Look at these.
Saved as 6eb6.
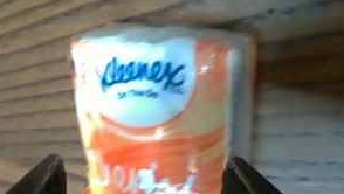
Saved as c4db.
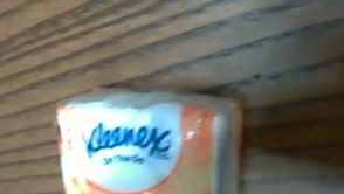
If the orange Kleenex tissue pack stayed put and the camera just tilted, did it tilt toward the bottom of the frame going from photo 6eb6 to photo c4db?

no

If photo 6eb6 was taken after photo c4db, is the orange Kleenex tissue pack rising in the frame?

yes

